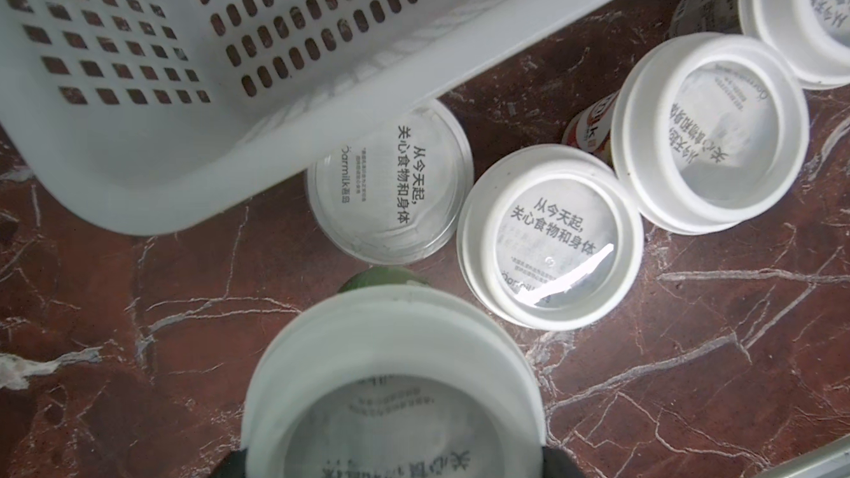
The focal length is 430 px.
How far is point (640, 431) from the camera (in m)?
0.26
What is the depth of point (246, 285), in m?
0.25
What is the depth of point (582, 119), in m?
0.21
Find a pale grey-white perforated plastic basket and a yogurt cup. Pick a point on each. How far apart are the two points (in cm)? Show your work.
Pale grey-white perforated plastic basket: pixel (191, 9), depth ≈ 21.7 cm
Yogurt cup: pixel (390, 184), depth ≈ 18.4 cm
Difference in the image plane ≈ 13.3 cm
Depth difference = 21.7 − 18.4 = 3.3 cm
Total distance = √(difference in the image plane² + depth difference²) = √(13.3² + 3.3²) = 13.7 cm
